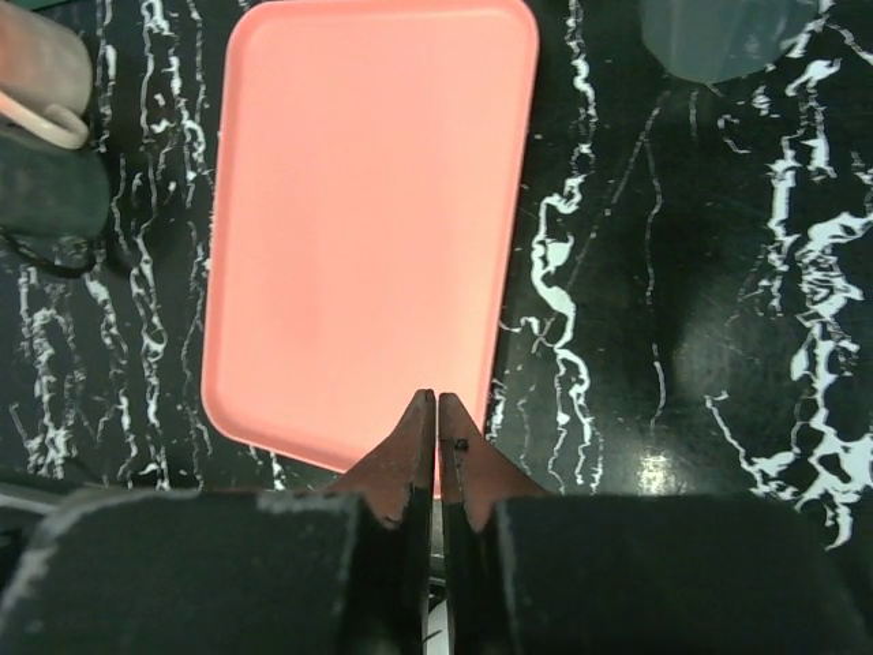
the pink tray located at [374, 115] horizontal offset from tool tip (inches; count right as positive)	-1.6
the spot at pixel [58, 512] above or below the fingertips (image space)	below
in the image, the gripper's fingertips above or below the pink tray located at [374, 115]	below
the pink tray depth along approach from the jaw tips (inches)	9.8
